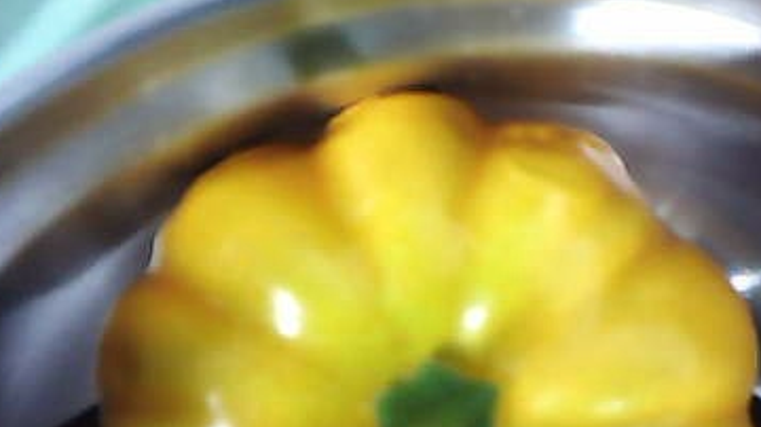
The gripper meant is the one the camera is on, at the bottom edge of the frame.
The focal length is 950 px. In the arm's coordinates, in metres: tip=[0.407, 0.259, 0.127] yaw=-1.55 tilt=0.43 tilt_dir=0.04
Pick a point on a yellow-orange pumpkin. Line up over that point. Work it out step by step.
Yellow-orange pumpkin: at (428, 409)
Spot straight below the gripper: (432, 424)
Offset right in the image ~ -0.001 m
Offset up in the image ~ 0.007 m
Image right, in the arm's axes = (cos(yaw), sin(yaw)) = (cos(-1.55), sin(-1.55)) = (0.021, -1.000)
Image up, in the arm's axes = (-sin(yaw), cos(yaw)) = (1.000, 0.021)
Move = offset right * image right + offset up * image up = -0.001 * (0.021, -1.000) + 0.007 * (1.000, 0.021) = (0.007, 0.001) m
Goal = tip + move = (0.407, 0.259) + (0.007, 0.001) = (0.414, 0.260) m
Distance to move = sqrt(0.007**2 + 0.001**2) = 0.007 m
Lined up before moving (within 0.02 m)? 0.007 < 0.02, so yes
